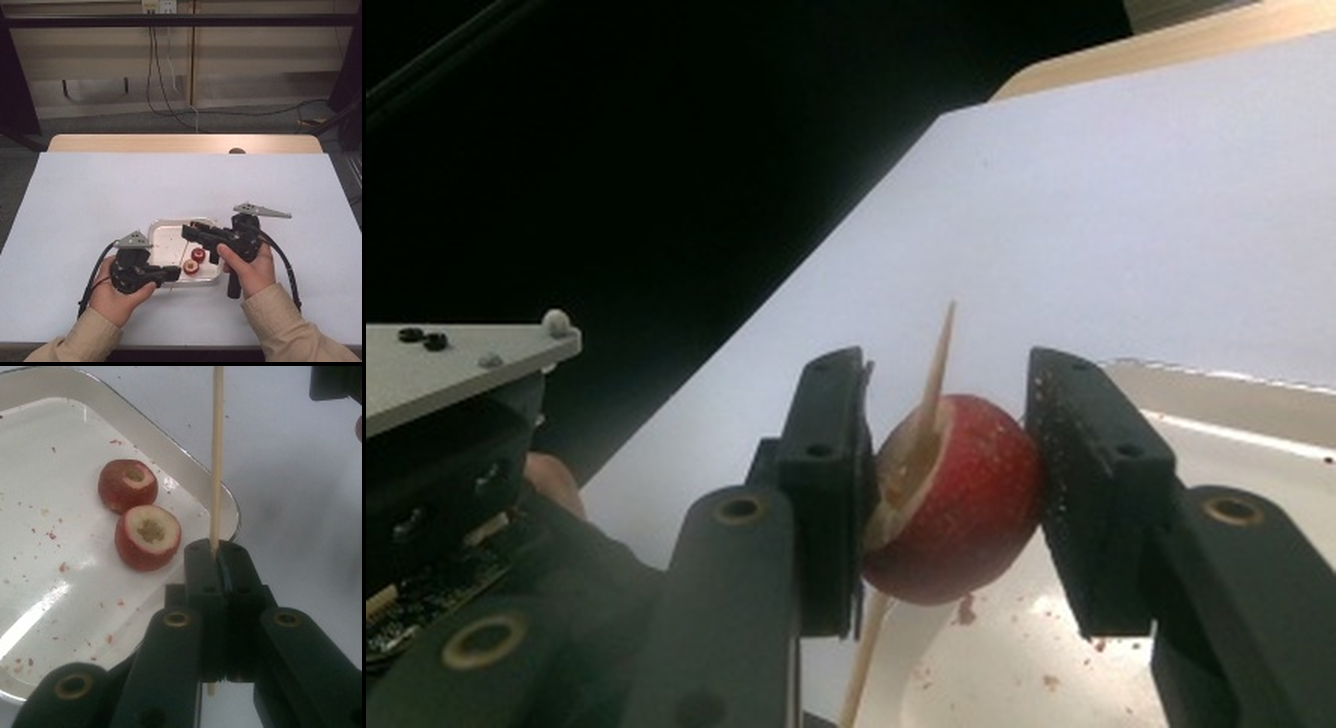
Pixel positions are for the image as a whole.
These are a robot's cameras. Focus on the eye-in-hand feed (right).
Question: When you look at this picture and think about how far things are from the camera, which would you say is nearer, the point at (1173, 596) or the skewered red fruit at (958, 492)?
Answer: the point at (1173, 596)

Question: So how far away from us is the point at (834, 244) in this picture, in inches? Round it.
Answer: about 20 inches

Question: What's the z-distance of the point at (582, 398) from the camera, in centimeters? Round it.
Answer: about 104 centimeters

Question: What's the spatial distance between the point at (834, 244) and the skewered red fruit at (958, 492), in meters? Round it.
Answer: about 0.44 meters

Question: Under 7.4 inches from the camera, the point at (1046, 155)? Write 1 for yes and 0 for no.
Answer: 0

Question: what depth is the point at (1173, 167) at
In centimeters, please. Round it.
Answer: about 31 centimeters

